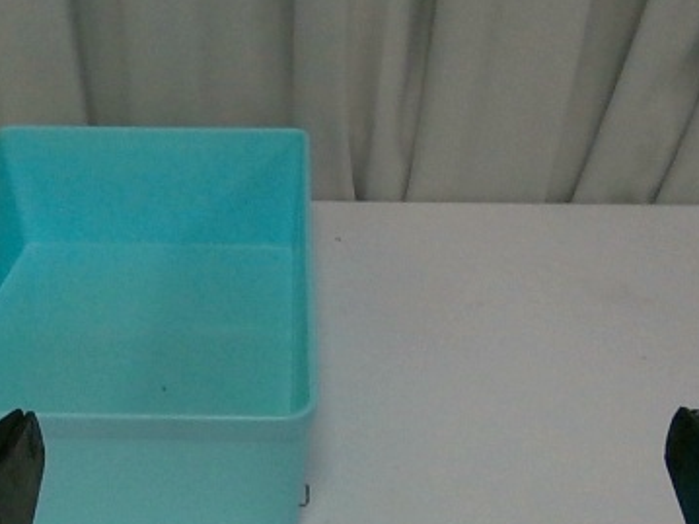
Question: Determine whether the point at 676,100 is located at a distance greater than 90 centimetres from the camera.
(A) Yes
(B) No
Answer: B

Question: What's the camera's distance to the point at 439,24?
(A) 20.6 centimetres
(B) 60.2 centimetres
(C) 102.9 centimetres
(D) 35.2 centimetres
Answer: B

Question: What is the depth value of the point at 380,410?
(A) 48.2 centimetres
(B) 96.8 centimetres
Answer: A

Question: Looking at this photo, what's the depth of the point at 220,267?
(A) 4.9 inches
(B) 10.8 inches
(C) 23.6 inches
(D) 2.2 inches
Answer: C

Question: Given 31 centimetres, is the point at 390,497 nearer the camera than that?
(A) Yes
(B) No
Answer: B

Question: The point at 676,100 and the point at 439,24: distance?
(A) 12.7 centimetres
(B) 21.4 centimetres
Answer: B

